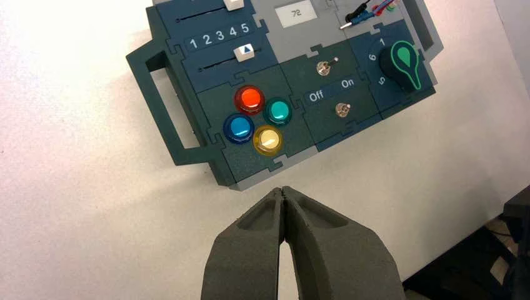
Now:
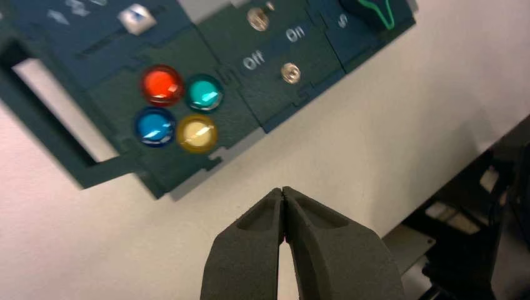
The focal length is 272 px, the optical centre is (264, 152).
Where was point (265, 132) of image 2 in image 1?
[318, 150]
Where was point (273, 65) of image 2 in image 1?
[329, 102]
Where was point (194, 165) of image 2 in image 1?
[261, 164]
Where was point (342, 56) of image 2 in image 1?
[380, 105]
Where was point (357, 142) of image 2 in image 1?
[381, 186]
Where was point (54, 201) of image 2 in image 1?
[127, 184]
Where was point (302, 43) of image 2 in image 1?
[352, 90]
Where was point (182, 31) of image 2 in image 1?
[270, 67]
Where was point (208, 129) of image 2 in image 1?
[277, 138]
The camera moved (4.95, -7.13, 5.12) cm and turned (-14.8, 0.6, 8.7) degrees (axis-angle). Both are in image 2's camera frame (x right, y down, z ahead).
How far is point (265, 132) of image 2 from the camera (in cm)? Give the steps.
Match in image 1: (318, 150)
Lens distortion: small
Corrected for the turn = (318, 150) rotated by (14.8, -0.6, -8.7) degrees = (311, 70)
Parallax in y = 70 - 132 = -62 px
Pixels from centre = 70 - 152 = -82 px
Depth = (focal length × move down - pixels from centre × move ahead) / parallax = (272 × (-7.13) - (-82) × 5.12) / (-62) = (-1939.36 - (-419.84)) / (-62) = -1519.52 / (-62) = 24.5 cm
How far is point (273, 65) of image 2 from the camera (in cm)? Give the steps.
Match in image 1: (329, 102)
Lens distortion: small
Corrected for the turn = (329, 102) rotated by (14.8, -0.6, -8.7) degrees = (317, 14)
Parallax in y = 14 - 65 = -51 px
Pixels from centre = 14 - 152 = -138 px
Depth = (focal length × move down - pixels from centre × move ahead) / parallax = (272 × (-7.13) - (-138) × 5.12) / (-51) = (-1939.36 - (-706.56)) / (-51) = -1232.8 / (-51) = 24.2 cm
